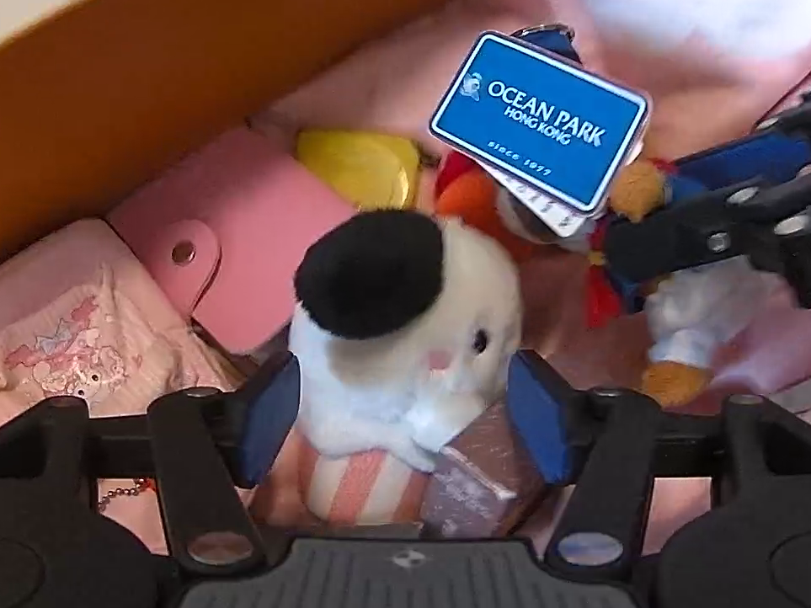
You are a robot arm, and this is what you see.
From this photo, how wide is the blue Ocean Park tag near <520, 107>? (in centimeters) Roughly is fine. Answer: About 4 centimeters.
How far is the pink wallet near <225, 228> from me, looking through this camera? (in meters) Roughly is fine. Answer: About 0.24 meters.
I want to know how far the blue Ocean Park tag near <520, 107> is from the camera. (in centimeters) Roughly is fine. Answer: About 18 centimeters.
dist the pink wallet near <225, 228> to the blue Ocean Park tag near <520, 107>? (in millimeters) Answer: About 121 millimeters.
